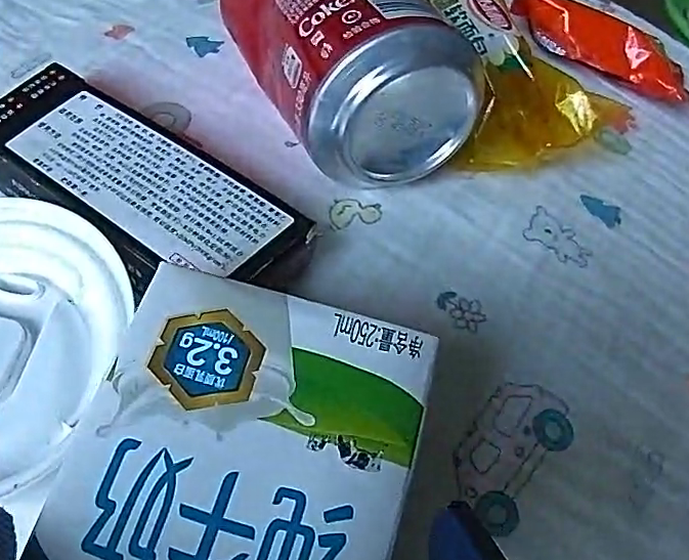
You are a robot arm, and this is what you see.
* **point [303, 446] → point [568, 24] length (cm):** 26.7
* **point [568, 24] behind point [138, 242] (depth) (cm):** 12.1
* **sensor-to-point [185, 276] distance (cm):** 13.4
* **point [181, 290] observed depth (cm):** 13.2
